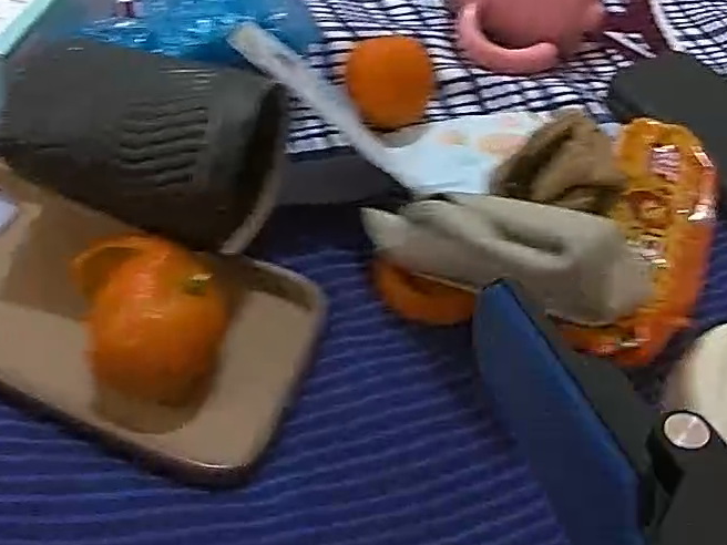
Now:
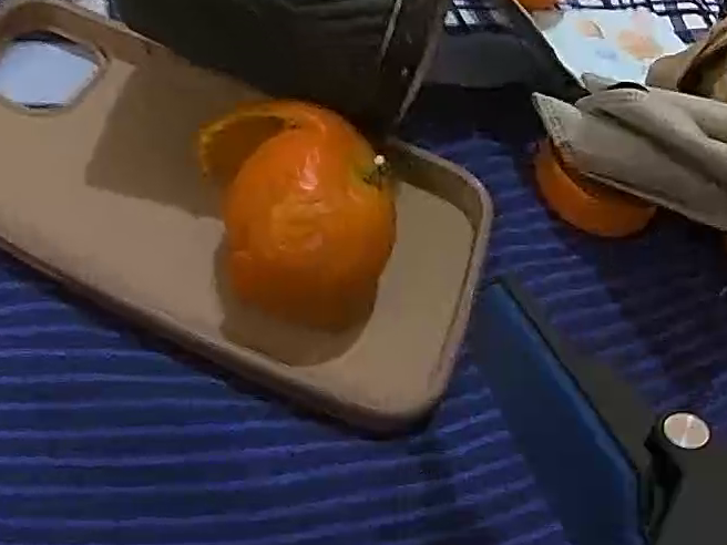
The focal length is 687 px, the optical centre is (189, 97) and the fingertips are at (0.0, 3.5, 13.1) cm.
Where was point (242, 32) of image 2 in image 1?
[95, 185]
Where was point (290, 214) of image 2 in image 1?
[128, 321]
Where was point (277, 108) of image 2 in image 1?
[126, 240]
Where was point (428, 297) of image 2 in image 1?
[262, 379]
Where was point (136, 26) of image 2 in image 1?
[27, 182]
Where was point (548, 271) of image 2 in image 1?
[382, 355]
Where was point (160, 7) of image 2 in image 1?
[39, 168]
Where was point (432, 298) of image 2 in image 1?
[266, 380]
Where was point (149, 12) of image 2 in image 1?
[31, 174]
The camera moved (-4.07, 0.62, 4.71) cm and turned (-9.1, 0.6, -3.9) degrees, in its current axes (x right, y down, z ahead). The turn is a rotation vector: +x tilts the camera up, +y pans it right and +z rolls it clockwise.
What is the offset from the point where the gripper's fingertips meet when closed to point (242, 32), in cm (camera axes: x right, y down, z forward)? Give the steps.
In image 1: (95, 185)
Lens distortion: small
Corrected for the turn = (95, 185) rotated by (9.1, -0.6, 3.9) degrees = (86, 69)
Shift in x = 86 - 242 = -156 px
Pixels from centre = 86 - 189 = -103 px
Depth = (focal length * move right - pixels from centre * move ahead) / shift = (687 * (-4.07) - (-103) * 4.71) / (-156) = (-2796.09 - (-485.13)) / (-156) = -2310.96 / (-156) = 14.8 cm
Right of the camera = (x - centre x) * depth / focal length = (242 - 189) * 14.8 / 687 = 1.1 cm
Down from the camera = (y - centre y) * depth / focal length = (32 - 97) * 14.8 / 687 = -1.4 cm
Offset = (right, down, depth) - fingertips = (1.1, -1.4, 14.8) - (0.0, 3.5, 13.1) = (1.1, -4.9, 1.7) cm
Between the fingers? no
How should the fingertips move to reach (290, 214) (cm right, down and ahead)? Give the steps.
In image 1: (128, 321)
Lens distortion: small
Corrected for the turn = (128, 321) rotated by (9.1, -0.6, 3.9) degrees = (112, 201)
Shift in x = 112 - 290 = -178 px
Pixels from centre = 112 - 189 = -77 px
Depth = (focal length * move right - pixels from centre * move ahead) / shift = (687 * (-4.07) - (-77) * 4.71) / (-178) = (-2796.09 - (-362.67)) / (-178) = -2433.42 / (-178) = 13.7 cm
Right of the camera = (x - centre x) * depth / focal length = (290 - 189) * 13.7 / 687 = 2.0 cm
Down from the camera = (y - centre y) * depth / focal length = (214 - 97) * 13.7 / 687 = 2.3 cm
Offset = (right, down, depth) - fingertips = (2.0, 2.3, 13.7) - (0.0, 3.5, 13.1) = (2.0, -1.2, 0.6) cm
Between the fingers? maybe
